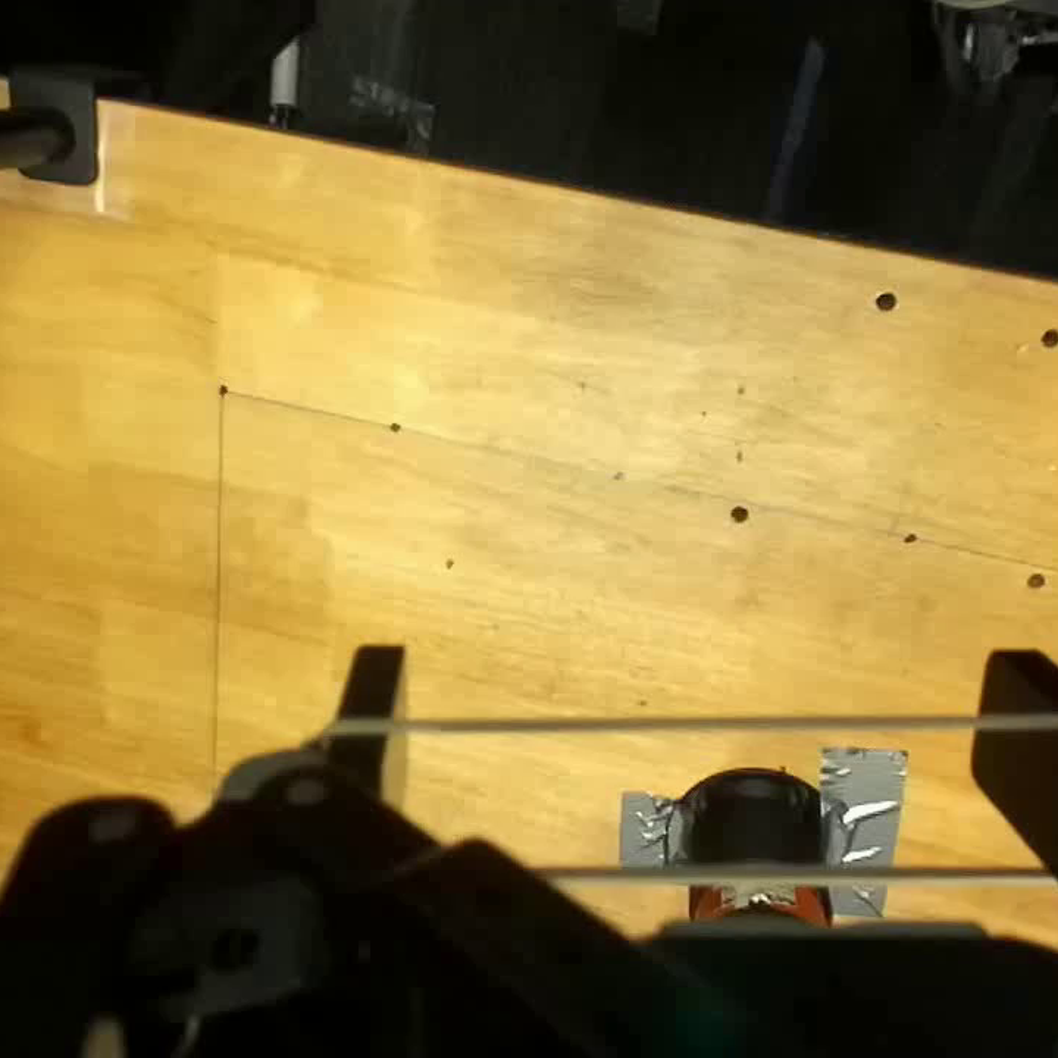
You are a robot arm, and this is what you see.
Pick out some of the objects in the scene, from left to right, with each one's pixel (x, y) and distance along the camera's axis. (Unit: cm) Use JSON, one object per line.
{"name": "silver duct tape", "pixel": [645, 825], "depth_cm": 68.4}
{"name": "silver duct tape", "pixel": [861, 789], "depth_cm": 64.3}

